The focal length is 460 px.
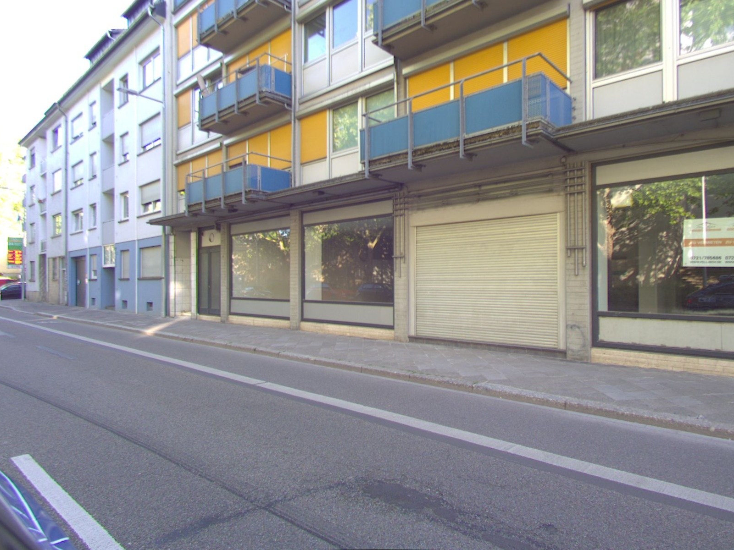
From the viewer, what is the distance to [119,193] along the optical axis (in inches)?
909

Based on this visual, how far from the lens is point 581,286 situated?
7715mm

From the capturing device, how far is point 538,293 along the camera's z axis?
8366 millimetres

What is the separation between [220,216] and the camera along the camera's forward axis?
50.4ft

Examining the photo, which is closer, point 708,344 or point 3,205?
point 708,344

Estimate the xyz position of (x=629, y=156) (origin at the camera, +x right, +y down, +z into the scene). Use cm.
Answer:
(428, -187, 728)

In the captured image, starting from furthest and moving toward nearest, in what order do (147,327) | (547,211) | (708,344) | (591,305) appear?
(147,327) > (547,211) > (591,305) > (708,344)

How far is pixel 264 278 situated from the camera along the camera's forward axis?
55.9ft

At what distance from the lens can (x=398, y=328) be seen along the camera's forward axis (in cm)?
1053

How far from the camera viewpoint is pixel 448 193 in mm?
9719

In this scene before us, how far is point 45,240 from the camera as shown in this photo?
35.3 meters

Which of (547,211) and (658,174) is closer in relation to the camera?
(658,174)

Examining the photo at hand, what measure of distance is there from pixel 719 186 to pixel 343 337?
841cm

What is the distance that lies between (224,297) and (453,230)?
9.44 meters

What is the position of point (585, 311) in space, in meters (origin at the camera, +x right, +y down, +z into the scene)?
(3.73, 0.61, 7.67)

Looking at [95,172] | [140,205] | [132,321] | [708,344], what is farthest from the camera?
[95,172]

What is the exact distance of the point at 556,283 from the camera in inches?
320

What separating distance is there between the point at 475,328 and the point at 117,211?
20.8m

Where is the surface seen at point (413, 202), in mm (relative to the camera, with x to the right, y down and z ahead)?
(1068, -1588, 10336)

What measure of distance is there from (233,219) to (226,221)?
1.53 feet

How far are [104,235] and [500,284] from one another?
23.1 meters

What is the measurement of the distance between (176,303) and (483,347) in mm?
13969

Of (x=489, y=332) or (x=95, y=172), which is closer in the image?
(x=489, y=332)
